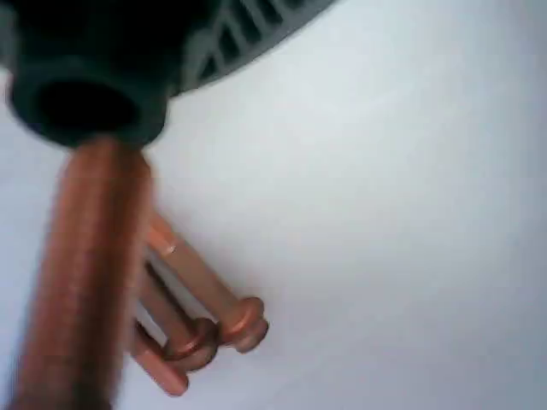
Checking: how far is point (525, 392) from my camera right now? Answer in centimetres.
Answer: 21.1 cm.
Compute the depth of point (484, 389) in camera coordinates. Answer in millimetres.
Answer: 212 mm.
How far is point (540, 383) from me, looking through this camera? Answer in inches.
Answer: 8.4 in.
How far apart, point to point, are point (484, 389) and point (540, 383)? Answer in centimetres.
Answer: 3.4 cm.
